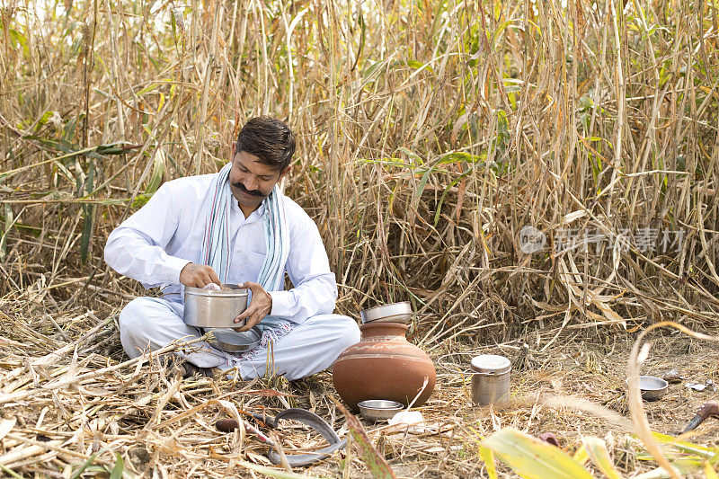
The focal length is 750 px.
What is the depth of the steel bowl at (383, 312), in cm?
263.9
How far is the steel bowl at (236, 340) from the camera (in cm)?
289.2
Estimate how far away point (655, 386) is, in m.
2.668
